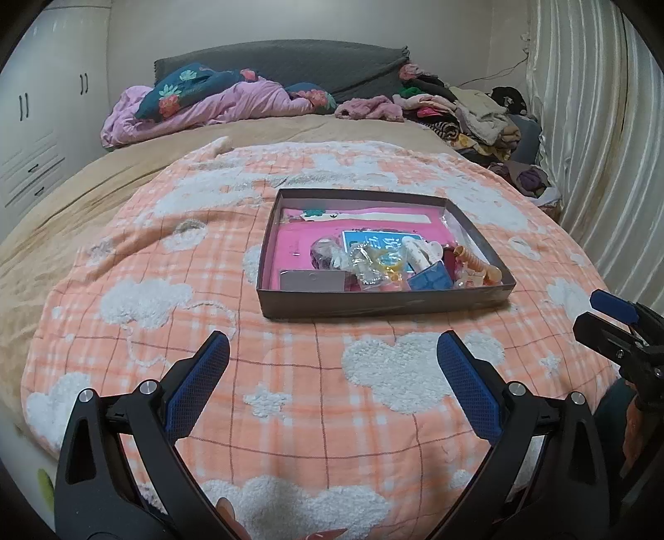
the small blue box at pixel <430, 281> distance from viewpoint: 0.254 meters.
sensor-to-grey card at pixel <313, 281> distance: 0.247 meters.
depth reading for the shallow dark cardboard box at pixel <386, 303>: 0.246 meters.
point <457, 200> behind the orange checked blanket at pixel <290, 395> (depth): 0.319 meters.
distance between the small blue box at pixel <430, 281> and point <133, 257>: 0.409 meters.
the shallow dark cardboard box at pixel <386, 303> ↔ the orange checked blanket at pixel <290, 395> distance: 0.125 meters.
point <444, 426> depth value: 0.172 meters.
